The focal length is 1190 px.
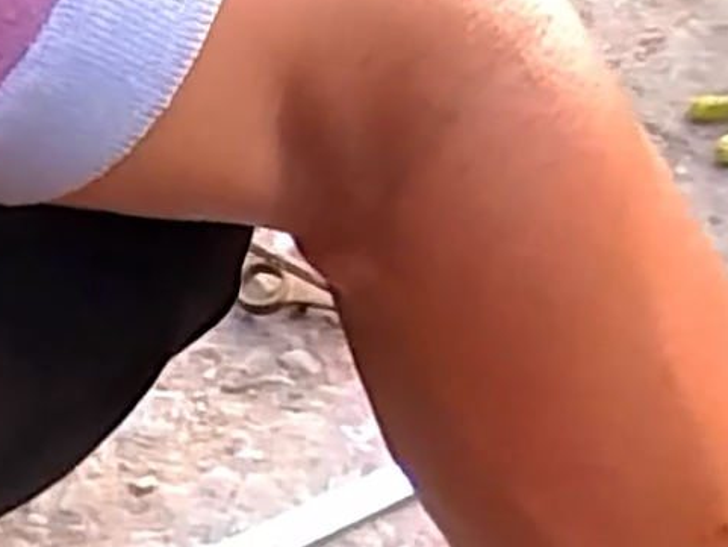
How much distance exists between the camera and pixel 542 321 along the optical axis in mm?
216

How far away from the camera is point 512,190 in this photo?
20.9 centimetres

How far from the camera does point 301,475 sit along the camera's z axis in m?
0.62

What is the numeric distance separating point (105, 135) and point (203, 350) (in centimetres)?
49.2

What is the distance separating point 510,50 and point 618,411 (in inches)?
2.69

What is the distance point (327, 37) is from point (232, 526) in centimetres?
44.4

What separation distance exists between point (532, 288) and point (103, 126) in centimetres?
8.2

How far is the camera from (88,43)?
0.17 metres

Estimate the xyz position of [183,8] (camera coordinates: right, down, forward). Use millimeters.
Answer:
(-26, -38, 172)

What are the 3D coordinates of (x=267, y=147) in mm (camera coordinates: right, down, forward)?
(-16, -21, 196)

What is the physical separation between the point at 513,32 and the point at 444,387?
0.07 m

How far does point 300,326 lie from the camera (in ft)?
2.21

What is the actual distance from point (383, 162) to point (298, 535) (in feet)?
1.38

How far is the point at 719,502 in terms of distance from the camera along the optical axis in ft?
0.74

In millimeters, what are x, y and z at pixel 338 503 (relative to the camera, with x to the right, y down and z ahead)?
(-13, 118, 613)

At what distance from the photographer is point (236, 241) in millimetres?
272

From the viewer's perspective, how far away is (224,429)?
2.090ft

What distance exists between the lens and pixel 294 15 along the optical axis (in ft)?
0.62
